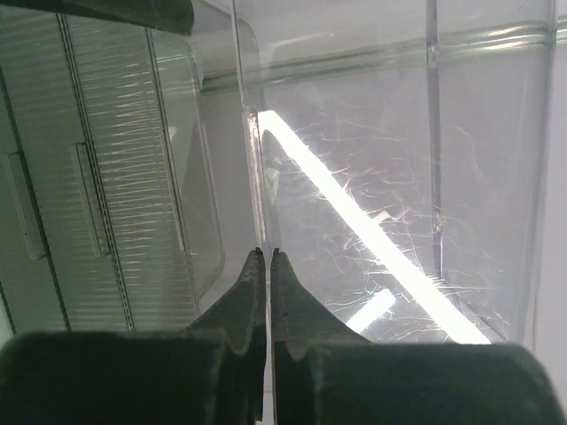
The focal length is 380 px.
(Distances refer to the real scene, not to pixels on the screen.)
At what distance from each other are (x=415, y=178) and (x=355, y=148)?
0.063 metres

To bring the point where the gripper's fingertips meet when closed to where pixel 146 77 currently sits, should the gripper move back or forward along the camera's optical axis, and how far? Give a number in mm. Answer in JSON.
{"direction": "forward", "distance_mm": 65}

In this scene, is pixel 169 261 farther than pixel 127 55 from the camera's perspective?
Yes

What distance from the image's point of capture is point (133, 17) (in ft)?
0.479

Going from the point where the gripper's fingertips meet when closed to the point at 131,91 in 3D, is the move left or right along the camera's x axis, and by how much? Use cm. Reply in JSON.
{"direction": "left", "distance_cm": 8.1}

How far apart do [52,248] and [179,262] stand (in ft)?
0.309

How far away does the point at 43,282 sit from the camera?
273 mm

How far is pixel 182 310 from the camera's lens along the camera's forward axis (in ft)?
0.838

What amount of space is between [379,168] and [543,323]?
0.284 meters

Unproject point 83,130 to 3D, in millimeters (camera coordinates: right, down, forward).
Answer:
(-121, -49, 226)

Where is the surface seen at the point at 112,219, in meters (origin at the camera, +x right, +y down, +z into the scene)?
(-0.110, 0.004, 0.242)

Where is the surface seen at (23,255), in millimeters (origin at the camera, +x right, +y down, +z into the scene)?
(-187, 31, 267)

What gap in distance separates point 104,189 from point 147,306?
0.085 m

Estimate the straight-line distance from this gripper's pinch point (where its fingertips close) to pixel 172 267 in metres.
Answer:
0.120

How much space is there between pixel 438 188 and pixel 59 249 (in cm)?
32.0

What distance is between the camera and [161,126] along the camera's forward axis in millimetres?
220

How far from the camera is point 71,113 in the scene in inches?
8.82

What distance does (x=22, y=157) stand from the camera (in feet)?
0.785

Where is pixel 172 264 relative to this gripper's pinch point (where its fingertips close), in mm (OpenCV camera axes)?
(-66, 17, 97)

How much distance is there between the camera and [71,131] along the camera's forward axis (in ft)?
0.746

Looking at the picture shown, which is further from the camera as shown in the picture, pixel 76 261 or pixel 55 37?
pixel 76 261

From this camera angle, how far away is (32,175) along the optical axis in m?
0.243

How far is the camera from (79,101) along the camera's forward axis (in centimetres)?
22.1

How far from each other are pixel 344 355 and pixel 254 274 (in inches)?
3.24

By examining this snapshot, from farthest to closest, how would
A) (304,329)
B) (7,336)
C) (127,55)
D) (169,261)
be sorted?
(7,336) > (169,261) > (127,55) > (304,329)

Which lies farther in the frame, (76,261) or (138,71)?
(76,261)

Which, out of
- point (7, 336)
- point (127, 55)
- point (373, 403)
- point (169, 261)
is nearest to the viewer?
point (373, 403)
